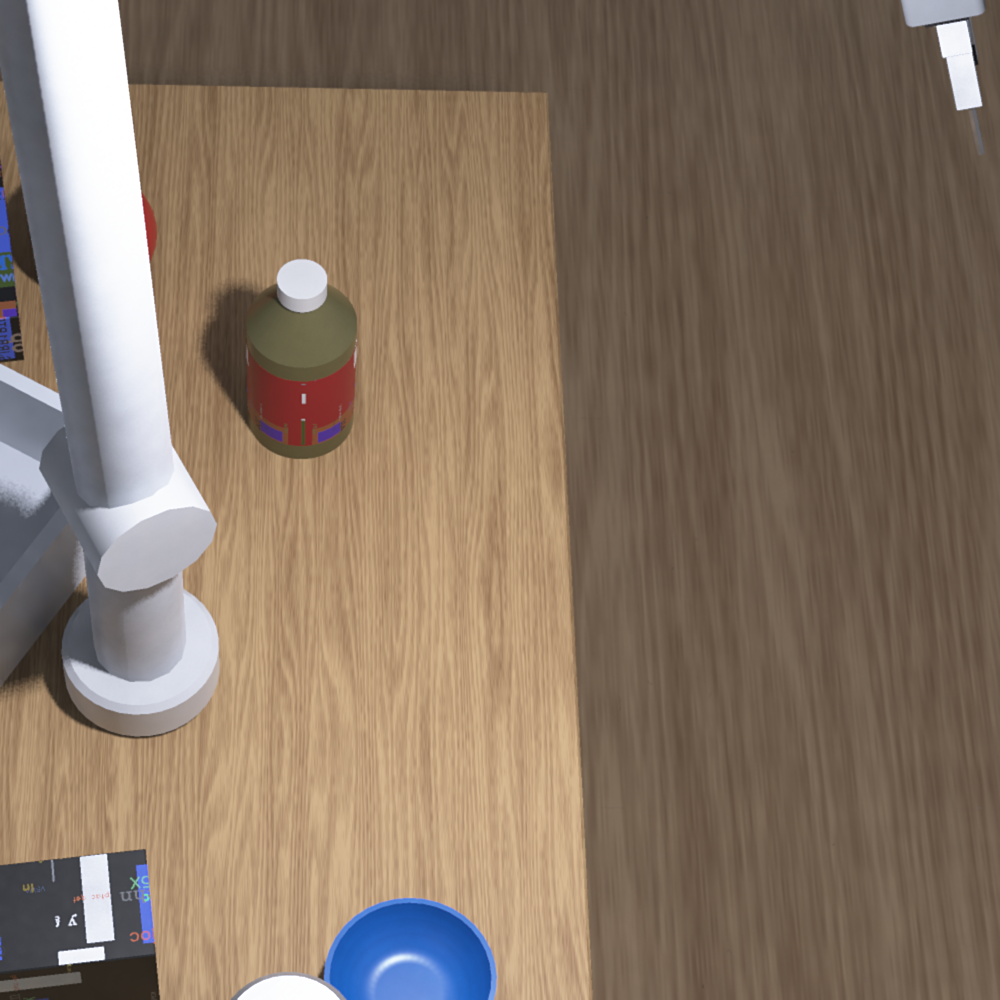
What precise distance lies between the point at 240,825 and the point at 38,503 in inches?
10.05

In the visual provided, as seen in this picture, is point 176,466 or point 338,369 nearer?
point 176,466

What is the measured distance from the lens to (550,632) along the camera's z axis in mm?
1737

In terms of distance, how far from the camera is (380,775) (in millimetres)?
1676

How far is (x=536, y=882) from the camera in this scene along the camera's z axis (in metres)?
1.64

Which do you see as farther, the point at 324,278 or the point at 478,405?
the point at 478,405

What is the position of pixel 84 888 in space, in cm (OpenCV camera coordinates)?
(-22.3, 20.8, 151.9)

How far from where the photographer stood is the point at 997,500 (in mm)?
2537

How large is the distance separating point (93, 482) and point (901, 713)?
1096 mm

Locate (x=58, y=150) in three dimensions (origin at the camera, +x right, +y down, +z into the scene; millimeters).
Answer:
(-195, -154, 1249)

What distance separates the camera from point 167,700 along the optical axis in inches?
65.16

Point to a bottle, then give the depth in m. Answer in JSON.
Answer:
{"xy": [301, 363], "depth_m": 1.710}

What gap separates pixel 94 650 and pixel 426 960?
0.883 ft

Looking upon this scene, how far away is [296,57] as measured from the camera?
2.77 meters

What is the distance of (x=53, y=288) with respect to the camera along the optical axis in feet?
4.41

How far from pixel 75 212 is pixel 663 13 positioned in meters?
1.62

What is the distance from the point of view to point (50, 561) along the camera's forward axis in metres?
1.67

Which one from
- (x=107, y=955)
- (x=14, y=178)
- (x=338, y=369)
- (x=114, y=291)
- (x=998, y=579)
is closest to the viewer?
(x=114, y=291)
